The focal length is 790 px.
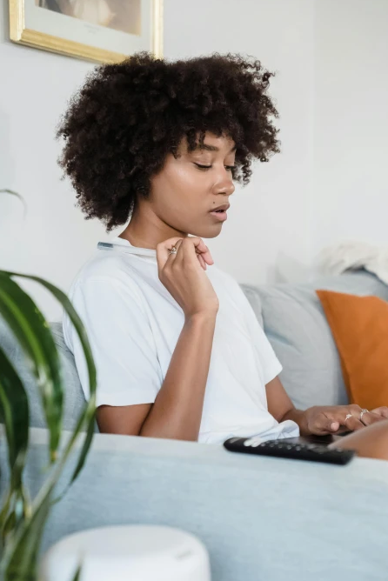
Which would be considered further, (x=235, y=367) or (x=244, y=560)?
(x=235, y=367)

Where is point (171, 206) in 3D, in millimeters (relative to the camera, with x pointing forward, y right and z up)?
(1532, -43, 163)

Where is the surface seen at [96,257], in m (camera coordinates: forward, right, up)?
(1.45, -0.18, 0.06)

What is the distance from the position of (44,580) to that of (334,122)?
2.58m

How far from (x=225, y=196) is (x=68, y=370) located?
0.49 m

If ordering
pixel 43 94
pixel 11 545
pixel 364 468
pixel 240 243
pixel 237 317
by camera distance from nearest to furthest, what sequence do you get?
pixel 11 545, pixel 364 468, pixel 237 317, pixel 43 94, pixel 240 243

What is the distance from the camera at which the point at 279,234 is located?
288 cm

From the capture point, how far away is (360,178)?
304 centimetres

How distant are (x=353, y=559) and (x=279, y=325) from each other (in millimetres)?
1252

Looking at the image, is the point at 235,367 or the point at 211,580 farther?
the point at 235,367

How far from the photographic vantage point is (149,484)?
3.06 feet

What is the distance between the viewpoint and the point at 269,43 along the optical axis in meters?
2.81

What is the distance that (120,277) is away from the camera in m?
1.37

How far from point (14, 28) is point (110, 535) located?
52.0 inches

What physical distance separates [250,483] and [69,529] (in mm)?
261

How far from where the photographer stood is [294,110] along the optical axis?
9.71 feet

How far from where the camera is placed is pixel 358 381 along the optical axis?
209cm

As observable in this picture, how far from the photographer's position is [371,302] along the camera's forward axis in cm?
223

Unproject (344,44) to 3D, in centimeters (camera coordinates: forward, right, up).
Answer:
(304, 58, 95)

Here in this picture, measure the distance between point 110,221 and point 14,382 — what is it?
93 cm

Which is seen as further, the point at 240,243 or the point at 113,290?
the point at 240,243

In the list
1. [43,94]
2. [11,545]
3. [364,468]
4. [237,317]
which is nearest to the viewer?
[11,545]

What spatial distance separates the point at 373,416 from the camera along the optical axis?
1.52 metres
